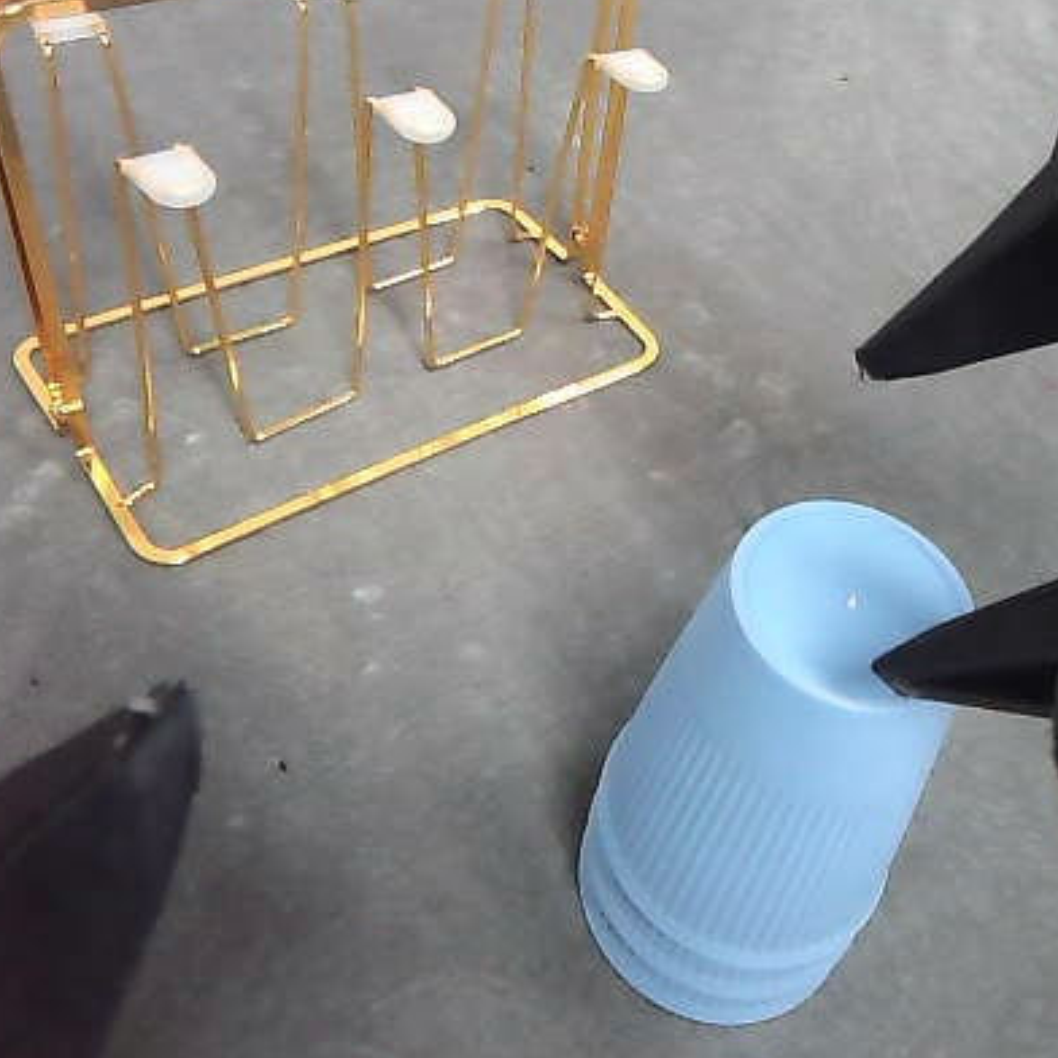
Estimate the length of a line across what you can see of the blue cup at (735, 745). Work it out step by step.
Physical span: about 7.2 cm
Endpoints: (638, 707), (909, 815)
Apparent span = sqrt((909 - 638)^2 + (815 - 707)^2) = 292 px
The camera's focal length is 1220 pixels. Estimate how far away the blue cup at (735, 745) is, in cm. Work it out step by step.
Depth = focal length * physical span / apparent span = 1220 * 7.2 / 292 = 30.1 cm
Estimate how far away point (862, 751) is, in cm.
27.1
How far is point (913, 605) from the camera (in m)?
0.28
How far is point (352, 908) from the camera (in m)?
0.35
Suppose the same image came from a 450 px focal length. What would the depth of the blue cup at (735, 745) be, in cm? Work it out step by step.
Depth = focal length * physical span / apparent span = 450 * 7.2 / 292 = 11.1 cm
